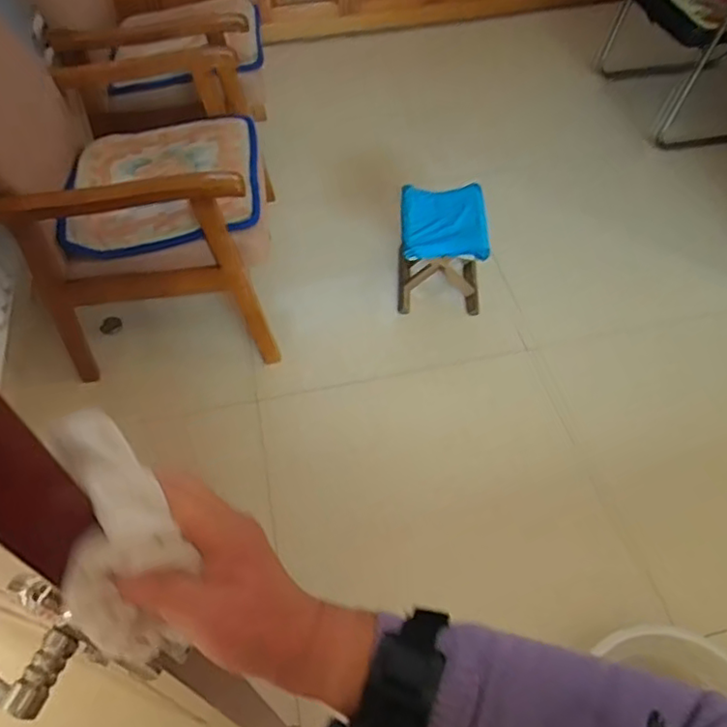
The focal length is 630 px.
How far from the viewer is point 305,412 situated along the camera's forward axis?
65.68 inches

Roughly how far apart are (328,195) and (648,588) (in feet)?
5.026

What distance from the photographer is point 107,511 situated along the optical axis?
301mm

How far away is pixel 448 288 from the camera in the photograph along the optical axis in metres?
1.807

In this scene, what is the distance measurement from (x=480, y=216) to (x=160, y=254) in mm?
812

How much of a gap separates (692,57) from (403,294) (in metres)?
1.080

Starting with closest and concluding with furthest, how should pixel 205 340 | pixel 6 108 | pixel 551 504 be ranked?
pixel 6 108 → pixel 551 504 → pixel 205 340

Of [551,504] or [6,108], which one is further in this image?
[551,504]

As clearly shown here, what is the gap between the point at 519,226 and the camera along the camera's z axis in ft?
6.709

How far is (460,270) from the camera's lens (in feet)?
6.136

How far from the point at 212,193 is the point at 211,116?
48.5cm

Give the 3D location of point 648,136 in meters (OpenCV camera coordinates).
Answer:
(0.941, -0.749, 2.066)

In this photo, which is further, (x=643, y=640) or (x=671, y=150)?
(x=671, y=150)

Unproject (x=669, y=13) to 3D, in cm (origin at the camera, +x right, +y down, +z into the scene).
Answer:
(91.8, -105.1, 187.5)

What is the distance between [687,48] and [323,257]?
1.231 metres

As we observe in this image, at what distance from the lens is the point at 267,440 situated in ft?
5.217

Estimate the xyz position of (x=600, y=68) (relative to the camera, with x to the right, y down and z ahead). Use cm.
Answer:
(87.2, -108.5, 229.6)

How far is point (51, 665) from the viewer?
0.378 meters

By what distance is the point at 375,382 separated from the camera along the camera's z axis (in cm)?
172.1

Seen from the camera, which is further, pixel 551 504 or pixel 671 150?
pixel 671 150

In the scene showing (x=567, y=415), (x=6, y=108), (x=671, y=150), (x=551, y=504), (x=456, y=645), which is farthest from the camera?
(x=671, y=150)

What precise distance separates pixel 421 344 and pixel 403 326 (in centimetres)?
7.5

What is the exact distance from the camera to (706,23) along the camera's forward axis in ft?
5.627
